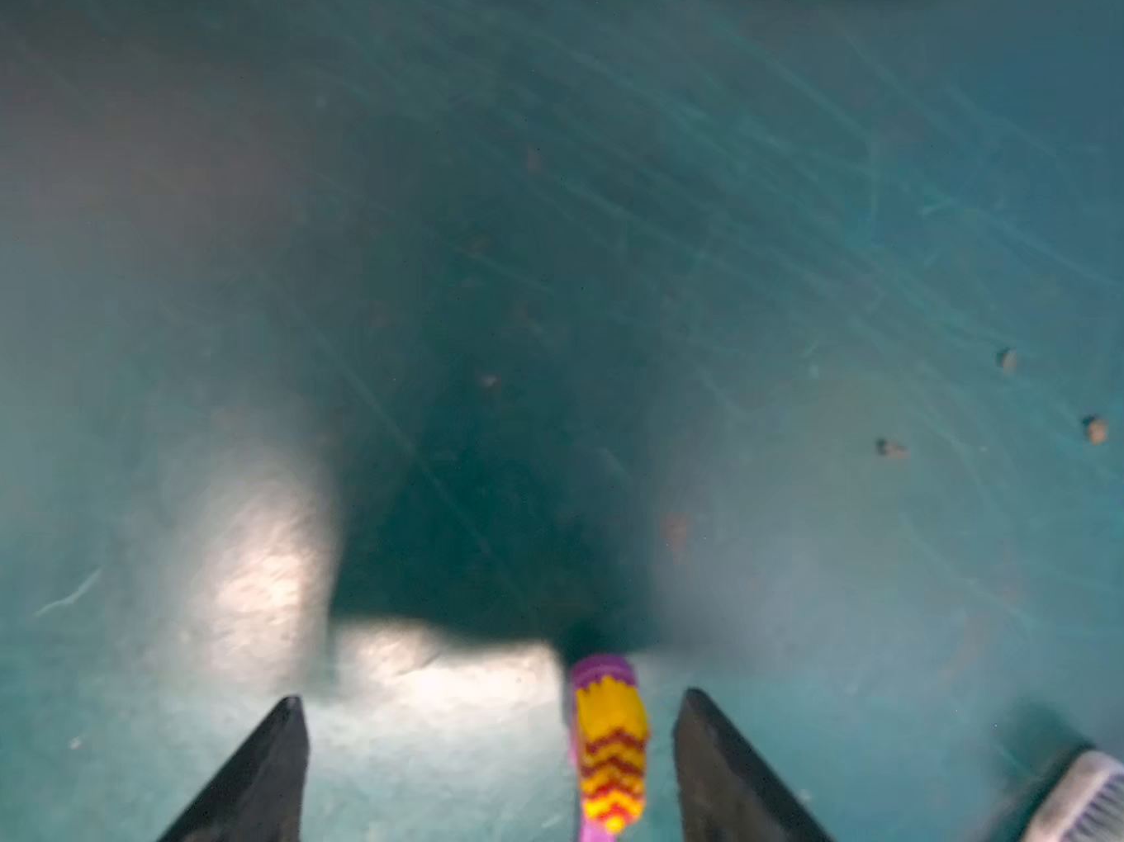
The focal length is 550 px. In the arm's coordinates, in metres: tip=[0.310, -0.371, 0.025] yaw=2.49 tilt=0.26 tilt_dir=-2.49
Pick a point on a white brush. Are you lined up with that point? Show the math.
White brush: at (1098, 806)
Spot straight below the gripper: (485, 657)
Gap right in the picture: about 0.128 m
Gap up in the picture: about -0.034 m
Picture right, in the arm's axes = (cos(yaw), sin(yaw)) = (cos(2.49), sin(2.49)) = (-0.795, 0.606)
Picture up, in the arm's axes = (-sin(yaw), cos(yaw)) = (-0.606, -0.795)
Move = gap right * picture right + gap up * picture up = 0.128 * (-0.795, 0.606) + (-0.034) * (-0.606, -0.795) = (-0.081, 0.105) m
Target = tip + move = (0.310, -0.371) + (-0.081, 0.105) = (0.229, -0.266) m
Distance to move = sqrt((-0.081)^2 + 0.105^2) = 0.133 m
Lined up (within 0.02 m)? 0.133 >= 0.02, so no
